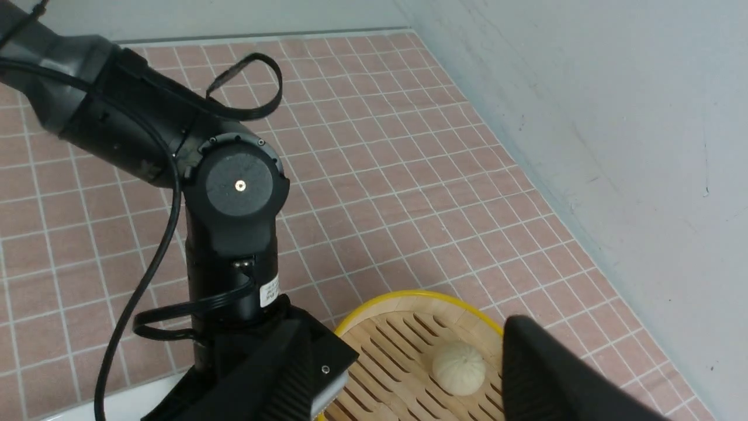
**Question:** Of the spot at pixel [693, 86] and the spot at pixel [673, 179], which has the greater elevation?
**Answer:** spot at pixel [693, 86]

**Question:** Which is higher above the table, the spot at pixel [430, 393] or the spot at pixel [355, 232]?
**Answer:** spot at pixel [430, 393]

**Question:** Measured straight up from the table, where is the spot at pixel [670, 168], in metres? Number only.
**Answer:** 0.178

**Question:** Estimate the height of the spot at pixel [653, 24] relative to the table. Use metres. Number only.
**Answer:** 0.284

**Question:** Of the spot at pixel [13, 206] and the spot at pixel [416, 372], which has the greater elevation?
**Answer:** spot at pixel [416, 372]

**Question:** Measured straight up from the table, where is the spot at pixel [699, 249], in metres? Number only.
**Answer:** 0.134

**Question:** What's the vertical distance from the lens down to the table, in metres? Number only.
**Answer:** 0.510

